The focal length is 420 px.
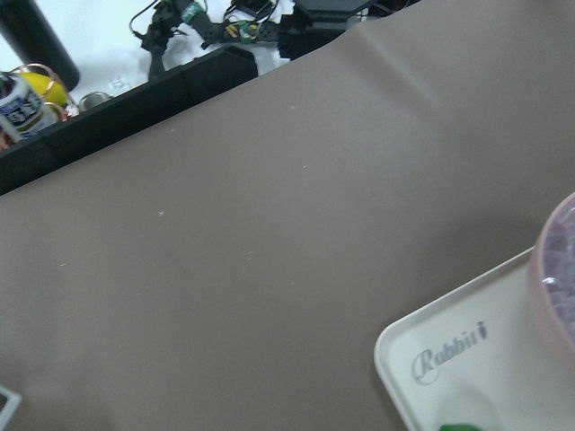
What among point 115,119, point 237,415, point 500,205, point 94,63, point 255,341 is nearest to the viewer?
point 237,415

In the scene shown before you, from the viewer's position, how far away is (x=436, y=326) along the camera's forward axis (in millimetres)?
416

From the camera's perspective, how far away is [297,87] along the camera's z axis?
0.573 metres

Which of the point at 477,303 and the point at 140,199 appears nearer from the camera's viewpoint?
the point at 477,303

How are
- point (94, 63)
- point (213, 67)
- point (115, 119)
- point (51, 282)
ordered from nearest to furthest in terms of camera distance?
point (51, 282) < point (115, 119) < point (213, 67) < point (94, 63)

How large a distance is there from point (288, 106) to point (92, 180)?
0.263 meters

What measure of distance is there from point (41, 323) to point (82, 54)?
0.560 meters

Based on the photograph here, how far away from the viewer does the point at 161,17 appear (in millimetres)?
749

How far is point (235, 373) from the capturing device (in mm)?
396

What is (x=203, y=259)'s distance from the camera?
0.453m

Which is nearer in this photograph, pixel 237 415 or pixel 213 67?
pixel 237 415

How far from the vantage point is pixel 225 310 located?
0.425 metres

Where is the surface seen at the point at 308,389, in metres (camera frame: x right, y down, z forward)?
(0.019, 0.159, 0.389)

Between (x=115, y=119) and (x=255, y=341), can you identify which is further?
(x=115, y=119)

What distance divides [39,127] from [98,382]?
1.174 feet

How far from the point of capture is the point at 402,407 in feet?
1.249

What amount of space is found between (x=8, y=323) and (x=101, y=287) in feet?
0.308

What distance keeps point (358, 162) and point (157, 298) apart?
28.1cm

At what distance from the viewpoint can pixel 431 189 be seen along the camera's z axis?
1.622 feet

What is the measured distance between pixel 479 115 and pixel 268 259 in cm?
34.0

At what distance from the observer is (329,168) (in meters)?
0.509

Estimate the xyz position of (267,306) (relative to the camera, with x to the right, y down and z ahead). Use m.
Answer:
(-0.021, 0.091, 0.427)

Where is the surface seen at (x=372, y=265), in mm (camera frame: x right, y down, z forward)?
(91, 51, 448)
